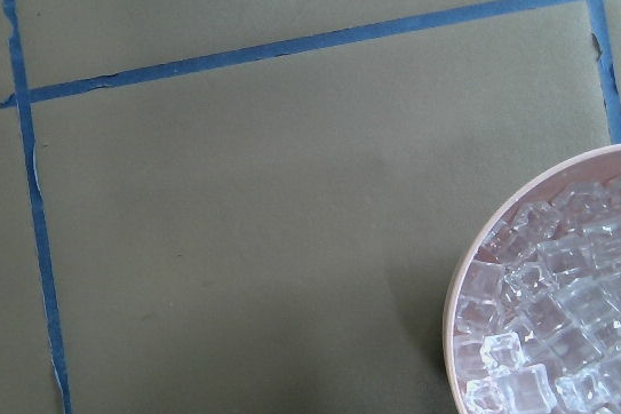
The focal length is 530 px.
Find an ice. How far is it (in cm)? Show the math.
Position in the image: (526, 390)
Opposite edges: (505, 400), (548, 385)
Span in pixels = √((548 − 505)² + (400 − 385)²) = 46 px
Real span ≈ 2.6 cm
Distance = focal length × real span ÷ span in pixels = 530 × 2.6 ÷ 46 = 30.0 cm
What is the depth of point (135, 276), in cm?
38.0
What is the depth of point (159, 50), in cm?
37.9
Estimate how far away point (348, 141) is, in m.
0.369
